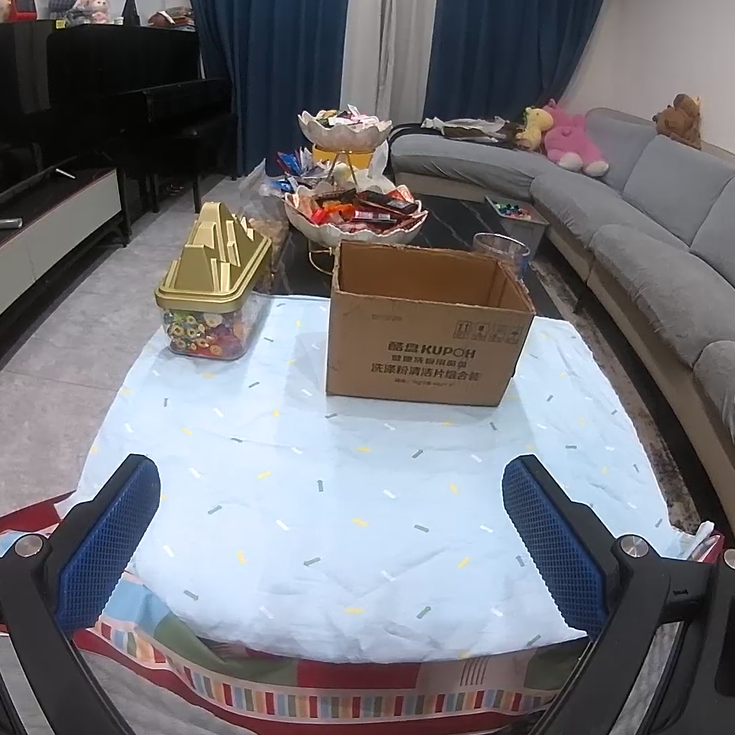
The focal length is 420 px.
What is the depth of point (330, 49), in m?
2.23
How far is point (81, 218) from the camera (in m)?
1.40
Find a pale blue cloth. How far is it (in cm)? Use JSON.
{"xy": [337, 489], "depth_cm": 41.5}
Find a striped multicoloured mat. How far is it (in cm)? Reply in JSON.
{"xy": [337, 693], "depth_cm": 32.5}
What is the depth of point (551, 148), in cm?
215.2
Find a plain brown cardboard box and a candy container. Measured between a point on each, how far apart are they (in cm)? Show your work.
Plain brown cardboard box: at (423, 329), depth ≈ 45.1 cm
Candy container: at (209, 312), depth ≈ 52.2 cm
Gap across the image ≈ 25.9 cm
Depth gap = 52.2 - 45.1 = 7.1 cm
Distance = sqrt(gap across the image^2 + depth gap^2) = sqrt(25.9^2 + 7.1^2) = 26.9 cm
